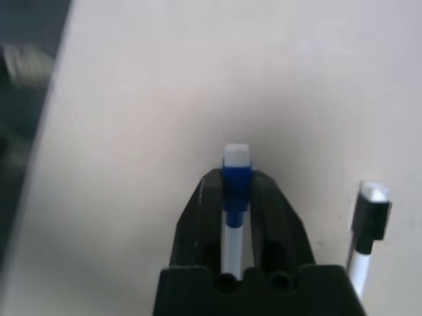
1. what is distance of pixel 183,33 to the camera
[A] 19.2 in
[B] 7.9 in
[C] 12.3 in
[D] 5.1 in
D
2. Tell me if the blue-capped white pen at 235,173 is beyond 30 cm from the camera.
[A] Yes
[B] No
B
